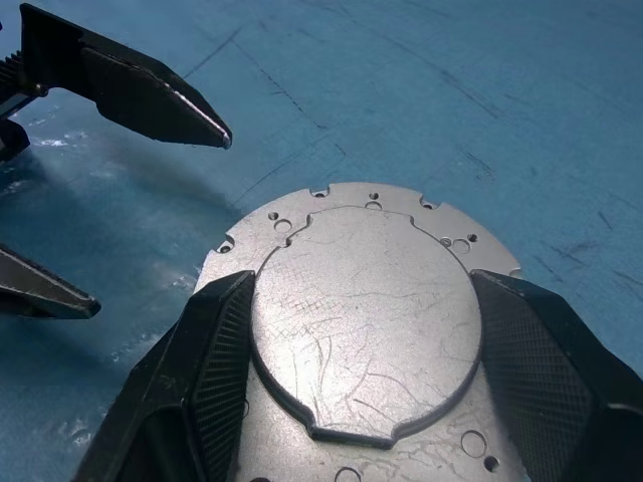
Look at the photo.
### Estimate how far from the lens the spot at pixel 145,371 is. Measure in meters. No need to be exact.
0.07 meters

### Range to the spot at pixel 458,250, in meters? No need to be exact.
0.11 meters

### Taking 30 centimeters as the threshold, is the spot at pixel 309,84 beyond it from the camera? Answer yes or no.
no

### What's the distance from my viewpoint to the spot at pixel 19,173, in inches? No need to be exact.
7 inches

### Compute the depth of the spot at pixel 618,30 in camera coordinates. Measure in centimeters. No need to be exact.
25 centimeters

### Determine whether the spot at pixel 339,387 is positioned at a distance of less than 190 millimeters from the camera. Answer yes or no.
yes

